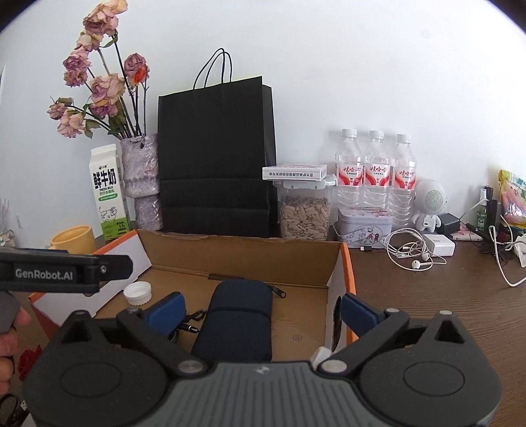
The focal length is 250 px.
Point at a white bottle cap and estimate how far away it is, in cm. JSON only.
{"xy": [137, 293], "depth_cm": 29.6}
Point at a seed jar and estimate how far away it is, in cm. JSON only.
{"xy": [306, 213], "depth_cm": 45.9}
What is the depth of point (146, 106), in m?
0.557
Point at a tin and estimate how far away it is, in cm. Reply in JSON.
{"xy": [365, 226], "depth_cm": 42.9}
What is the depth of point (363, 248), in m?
0.433
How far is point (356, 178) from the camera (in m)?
0.478
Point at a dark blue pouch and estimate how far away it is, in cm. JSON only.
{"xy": [238, 320], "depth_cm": 23.1}
